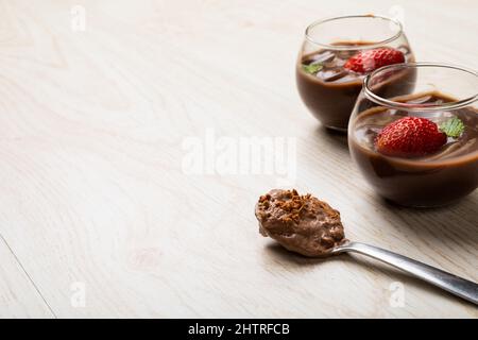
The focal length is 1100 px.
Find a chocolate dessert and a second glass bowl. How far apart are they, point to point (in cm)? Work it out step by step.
Chocolate dessert: pixel (344, 78), depth ≈ 67.9 cm
Second glass bowl: pixel (333, 58), depth ≈ 69.0 cm
Difference in the image plane ≈ 1.4 cm
Depth difference = 69.0 - 67.9 = 1.1 cm
Distance = sqrt(difference in the image plane^2 + depth difference^2) = sqrt(1.4^2 + 1.1^2) = 1.8 cm
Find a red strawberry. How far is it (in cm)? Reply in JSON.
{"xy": [410, 137], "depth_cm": 59.3}
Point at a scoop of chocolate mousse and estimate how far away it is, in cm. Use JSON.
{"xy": [300, 222], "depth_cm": 59.3}
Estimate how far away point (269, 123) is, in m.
0.72
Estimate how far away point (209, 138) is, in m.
0.71
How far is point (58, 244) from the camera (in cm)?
61.8
